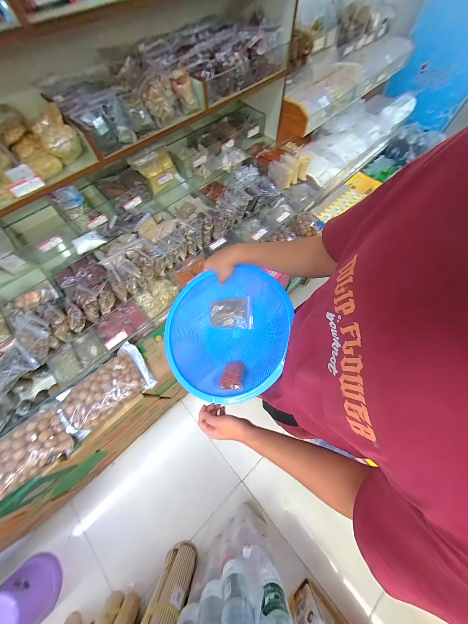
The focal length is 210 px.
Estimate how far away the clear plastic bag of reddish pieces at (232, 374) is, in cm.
56.3
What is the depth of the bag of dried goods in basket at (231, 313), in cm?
64.0
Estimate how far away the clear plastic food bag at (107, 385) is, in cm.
80.9
